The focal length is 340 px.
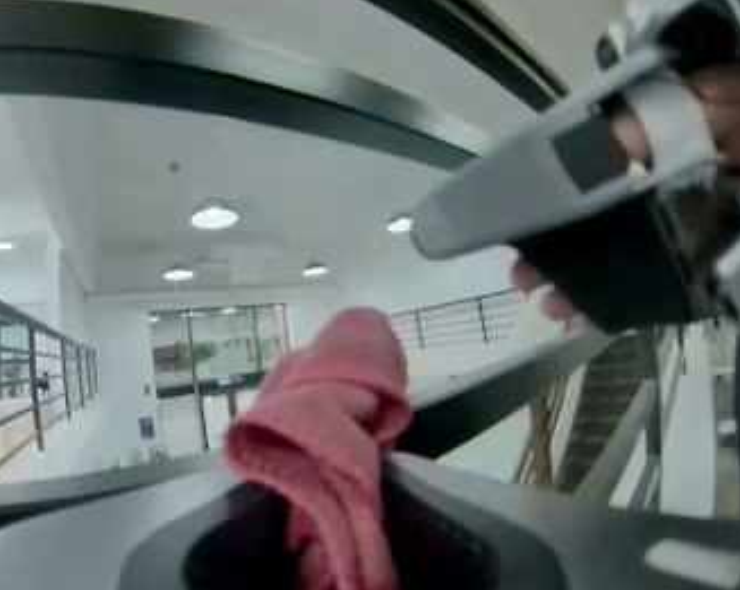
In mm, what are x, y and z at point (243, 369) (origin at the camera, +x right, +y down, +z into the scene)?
(-2915, 1765, 7462)

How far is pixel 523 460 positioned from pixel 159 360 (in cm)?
663.1

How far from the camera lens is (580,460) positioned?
10.218 feet

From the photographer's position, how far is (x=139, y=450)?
5.359 meters

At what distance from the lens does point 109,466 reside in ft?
16.047

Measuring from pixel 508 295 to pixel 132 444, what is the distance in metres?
7.372

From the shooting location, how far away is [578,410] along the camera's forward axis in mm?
3584

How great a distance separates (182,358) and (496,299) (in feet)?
20.714

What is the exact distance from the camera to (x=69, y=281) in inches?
140.65

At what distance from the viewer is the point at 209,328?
7.099m

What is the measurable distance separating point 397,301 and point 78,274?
233.82 inches

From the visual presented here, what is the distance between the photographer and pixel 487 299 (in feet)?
19.033

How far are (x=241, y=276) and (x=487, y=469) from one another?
506.0 cm

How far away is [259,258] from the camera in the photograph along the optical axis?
20.487 ft

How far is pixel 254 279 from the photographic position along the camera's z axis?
20.189 ft

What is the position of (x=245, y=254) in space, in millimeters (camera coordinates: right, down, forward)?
(-2324, -769, 6064)

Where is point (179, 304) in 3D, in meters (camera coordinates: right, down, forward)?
(-3.958, 0.209, 6.438)
